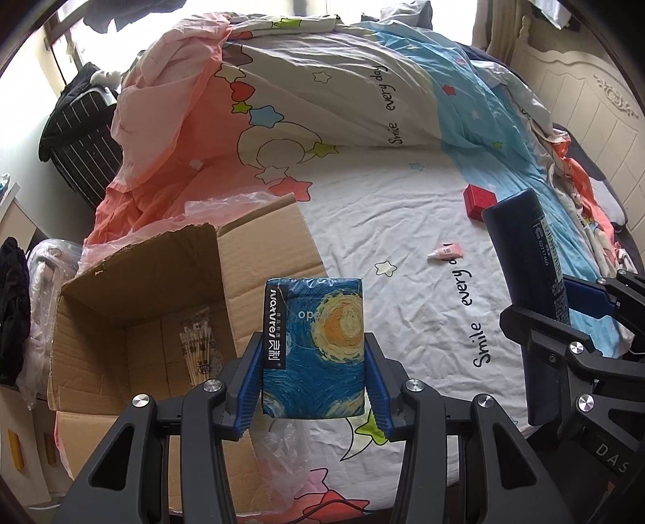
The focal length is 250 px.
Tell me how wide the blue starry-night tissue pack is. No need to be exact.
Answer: Approximately 4 cm.
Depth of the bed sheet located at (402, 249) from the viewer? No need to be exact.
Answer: Approximately 38 cm.
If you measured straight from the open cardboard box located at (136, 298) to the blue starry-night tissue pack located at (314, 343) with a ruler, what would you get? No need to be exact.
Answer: Approximately 29 cm.
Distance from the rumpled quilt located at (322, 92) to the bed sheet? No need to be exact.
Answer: Approximately 34 cm.
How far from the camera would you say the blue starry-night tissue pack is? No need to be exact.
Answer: Approximately 10 cm.
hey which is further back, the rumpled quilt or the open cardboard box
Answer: The rumpled quilt.
